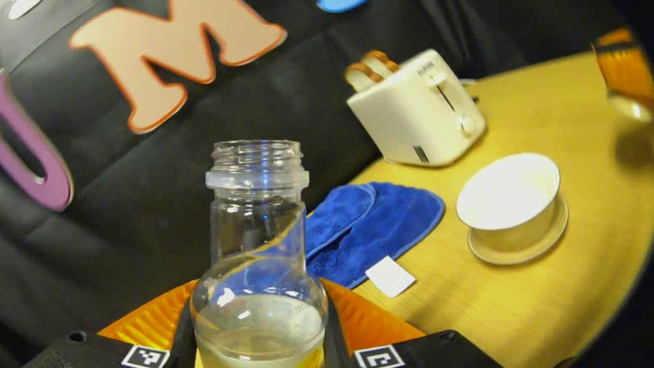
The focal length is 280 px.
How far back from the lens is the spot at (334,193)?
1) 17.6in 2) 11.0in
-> 1
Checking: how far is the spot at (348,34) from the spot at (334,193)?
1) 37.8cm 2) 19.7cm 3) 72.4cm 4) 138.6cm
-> 1
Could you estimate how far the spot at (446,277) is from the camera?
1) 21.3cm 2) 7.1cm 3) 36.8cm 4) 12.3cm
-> 1
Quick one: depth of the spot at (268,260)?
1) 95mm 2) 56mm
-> 1
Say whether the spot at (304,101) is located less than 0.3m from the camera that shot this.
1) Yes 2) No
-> 2
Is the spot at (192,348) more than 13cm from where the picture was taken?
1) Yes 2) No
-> 2
